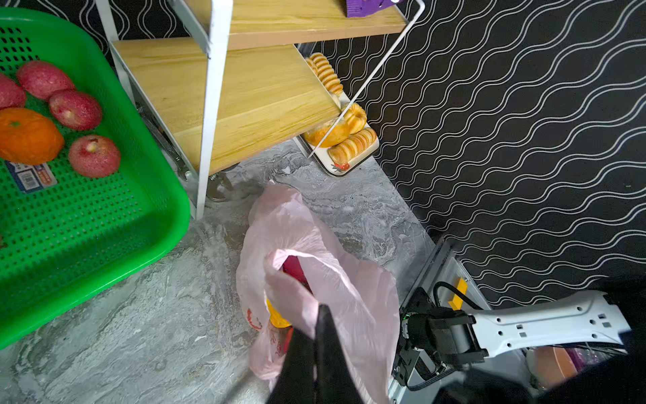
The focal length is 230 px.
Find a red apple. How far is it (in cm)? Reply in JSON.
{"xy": [95, 155], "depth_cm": 31.8}
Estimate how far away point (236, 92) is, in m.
0.342
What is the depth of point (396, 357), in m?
0.456
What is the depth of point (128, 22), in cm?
41.6
